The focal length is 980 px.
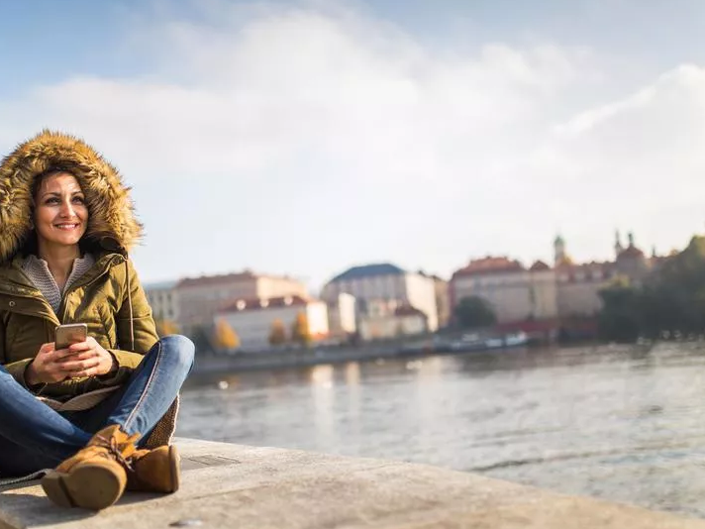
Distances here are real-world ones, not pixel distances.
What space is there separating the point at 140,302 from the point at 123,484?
0.83 meters

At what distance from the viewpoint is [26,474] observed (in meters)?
2.63

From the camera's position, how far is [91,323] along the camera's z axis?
2.72m

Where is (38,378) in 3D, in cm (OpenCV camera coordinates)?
(-81, 30, 252)

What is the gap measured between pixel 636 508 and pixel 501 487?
1.13 feet

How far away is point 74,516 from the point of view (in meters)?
2.06

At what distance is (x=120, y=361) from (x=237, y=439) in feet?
53.5

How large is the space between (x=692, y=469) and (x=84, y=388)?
8.98 meters

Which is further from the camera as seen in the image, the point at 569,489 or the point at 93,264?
the point at 569,489

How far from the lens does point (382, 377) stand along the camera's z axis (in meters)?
43.2

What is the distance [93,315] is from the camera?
2.72 meters

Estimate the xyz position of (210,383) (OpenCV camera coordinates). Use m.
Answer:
(-7.51, 6.30, 51.55)

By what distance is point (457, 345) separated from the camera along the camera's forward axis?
7188 cm

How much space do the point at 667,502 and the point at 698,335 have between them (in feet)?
155

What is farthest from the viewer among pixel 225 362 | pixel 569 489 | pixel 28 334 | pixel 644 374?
pixel 225 362

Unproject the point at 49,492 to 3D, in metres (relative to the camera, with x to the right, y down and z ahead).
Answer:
(-0.66, 0.49, 2.11)

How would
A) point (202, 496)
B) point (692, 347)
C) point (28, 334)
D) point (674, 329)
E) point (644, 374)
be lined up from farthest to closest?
point (674, 329), point (692, 347), point (644, 374), point (28, 334), point (202, 496)

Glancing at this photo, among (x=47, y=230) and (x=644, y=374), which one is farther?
(x=644, y=374)

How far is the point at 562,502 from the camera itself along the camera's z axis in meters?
1.85

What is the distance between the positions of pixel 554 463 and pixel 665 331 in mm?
49289

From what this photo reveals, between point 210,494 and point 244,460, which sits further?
point 244,460

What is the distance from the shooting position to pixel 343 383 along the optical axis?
130 feet

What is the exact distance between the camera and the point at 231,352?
260 feet
